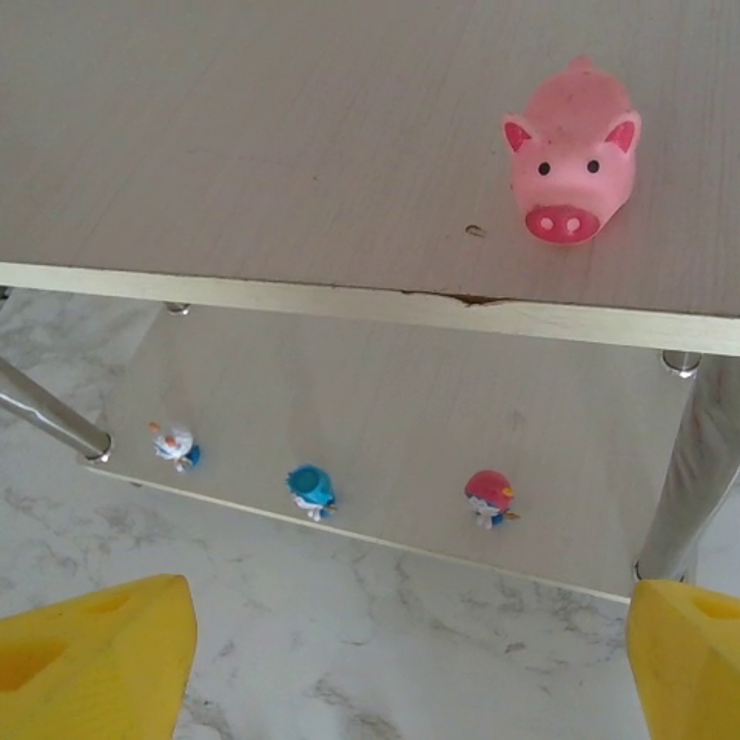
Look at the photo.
To bring the camera into contact with one of the pink pig toy near (572, 142) or the blue-capped figurine near (309, 484), which needs more travel?
The blue-capped figurine
Panning a tight window horizontally from the blue-capped figurine near (309, 484) toward the pink pig toy near (572, 142): is that a pan to the left or right?
Right
Suppose a coordinate system puts the pink pig toy near (572, 142) at a higher x than the blue-capped figurine near (309, 484). Toward which image side, right or left, does x increase?
Right
Would tapping the top board near (230, 153) from the left move it closer to the middle of the image?
Yes
